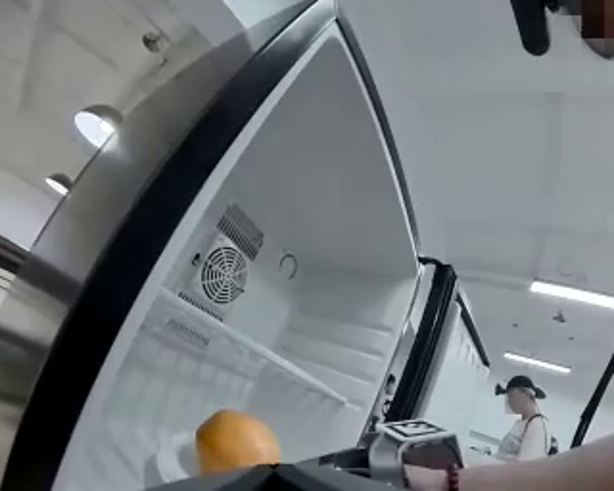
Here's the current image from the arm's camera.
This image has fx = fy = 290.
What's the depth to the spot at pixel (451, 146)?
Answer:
It's about 2.933 metres away.
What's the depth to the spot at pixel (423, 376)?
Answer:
It's about 0.385 metres away.
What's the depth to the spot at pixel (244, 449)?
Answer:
It's about 0.221 metres away.
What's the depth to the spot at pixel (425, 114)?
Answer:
It's about 2.786 metres away.
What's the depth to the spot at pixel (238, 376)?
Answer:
It's about 0.432 metres away.
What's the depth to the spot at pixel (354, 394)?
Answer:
It's about 0.387 metres away.
